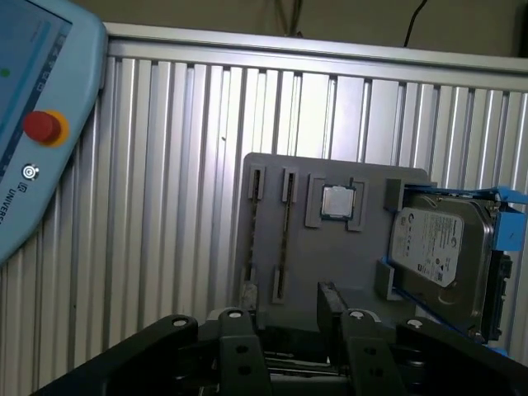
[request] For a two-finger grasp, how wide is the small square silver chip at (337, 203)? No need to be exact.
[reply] approx. 3 cm
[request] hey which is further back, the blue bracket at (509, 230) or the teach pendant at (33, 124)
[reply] the teach pendant
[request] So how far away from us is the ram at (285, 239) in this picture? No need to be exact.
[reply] approx. 36 cm
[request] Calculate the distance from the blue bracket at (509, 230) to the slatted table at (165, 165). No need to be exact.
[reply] approx. 32 cm
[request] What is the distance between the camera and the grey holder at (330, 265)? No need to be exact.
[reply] approx. 37 cm
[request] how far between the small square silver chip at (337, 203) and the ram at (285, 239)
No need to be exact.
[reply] approx. 7 cm
